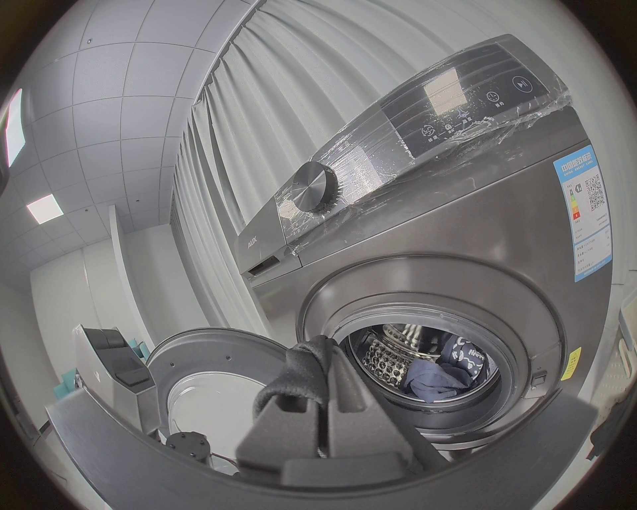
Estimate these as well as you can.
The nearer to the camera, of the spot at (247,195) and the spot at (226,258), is the spot at (247,195).
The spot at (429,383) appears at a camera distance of 11.5 inches.
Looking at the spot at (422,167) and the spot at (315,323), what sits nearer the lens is the spot at (422,167).
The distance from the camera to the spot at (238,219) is 48.7 inches.
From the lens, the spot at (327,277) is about 9.4 inches away.
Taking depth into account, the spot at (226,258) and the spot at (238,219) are 14.2 inches apart.
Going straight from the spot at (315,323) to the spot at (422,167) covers 11.2 inches.
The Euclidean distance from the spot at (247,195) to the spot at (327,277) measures 45.0 inches.
